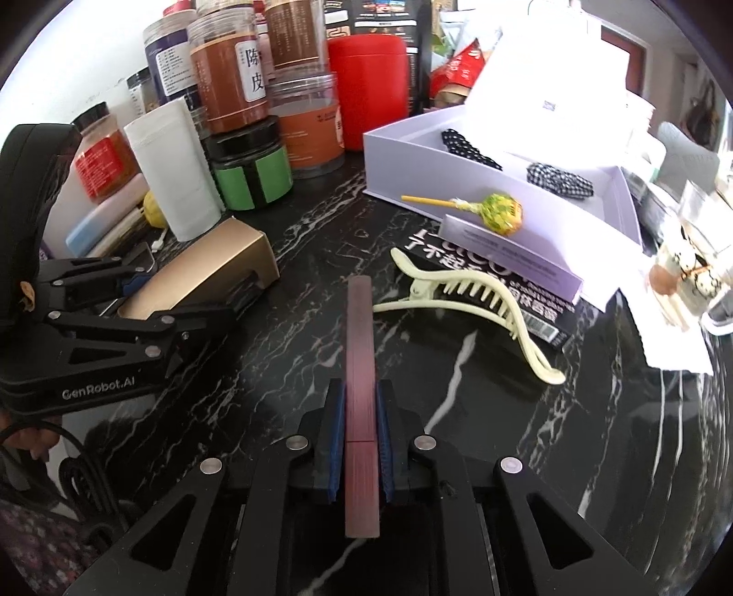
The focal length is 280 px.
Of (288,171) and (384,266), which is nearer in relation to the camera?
(384,266)

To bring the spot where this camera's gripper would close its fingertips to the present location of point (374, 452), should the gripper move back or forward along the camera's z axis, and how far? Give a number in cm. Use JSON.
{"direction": "back", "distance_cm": 3.6}

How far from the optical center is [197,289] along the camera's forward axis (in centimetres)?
13.2

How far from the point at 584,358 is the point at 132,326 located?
0.774 feet

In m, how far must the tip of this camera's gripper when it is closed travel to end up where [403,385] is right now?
0.02

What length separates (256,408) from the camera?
12.8 centimetres

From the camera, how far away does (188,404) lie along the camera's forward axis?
0.426ft

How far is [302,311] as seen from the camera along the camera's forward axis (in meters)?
0.16

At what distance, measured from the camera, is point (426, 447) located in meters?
0.07

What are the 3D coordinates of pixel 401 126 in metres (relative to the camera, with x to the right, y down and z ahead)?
(0.038, -0.173, 0.219)

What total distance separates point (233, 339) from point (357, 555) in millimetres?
131

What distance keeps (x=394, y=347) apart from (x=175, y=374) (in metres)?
0.13

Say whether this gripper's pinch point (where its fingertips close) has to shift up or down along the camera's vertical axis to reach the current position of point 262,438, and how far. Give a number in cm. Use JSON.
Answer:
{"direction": "down", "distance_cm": 2.3}

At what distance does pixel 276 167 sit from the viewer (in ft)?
0.71

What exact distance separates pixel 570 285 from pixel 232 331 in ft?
0.63

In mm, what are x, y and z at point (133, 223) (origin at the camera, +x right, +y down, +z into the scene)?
(-252, -100, 226)

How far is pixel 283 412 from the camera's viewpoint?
0.414ft

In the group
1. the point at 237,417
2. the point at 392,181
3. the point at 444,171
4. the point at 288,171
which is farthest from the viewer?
the point at 288,171

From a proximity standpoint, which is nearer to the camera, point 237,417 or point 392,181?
point 237,417

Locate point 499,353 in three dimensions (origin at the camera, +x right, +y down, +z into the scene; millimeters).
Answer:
(74, 22, 136)

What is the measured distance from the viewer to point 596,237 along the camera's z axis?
0.401ft

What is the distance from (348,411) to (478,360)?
0.07 meters

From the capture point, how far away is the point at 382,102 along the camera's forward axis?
0.819ft

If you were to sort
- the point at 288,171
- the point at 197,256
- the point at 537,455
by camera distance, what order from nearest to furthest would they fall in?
the point at 537,455
the point at 197,256
the point at 288,171

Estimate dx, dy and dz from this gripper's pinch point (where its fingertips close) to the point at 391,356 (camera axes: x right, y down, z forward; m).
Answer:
(0.015, -0.014, 0.012)

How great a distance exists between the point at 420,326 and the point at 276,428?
9.1 centimetres

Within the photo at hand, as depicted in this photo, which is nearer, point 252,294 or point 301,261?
point 252,294
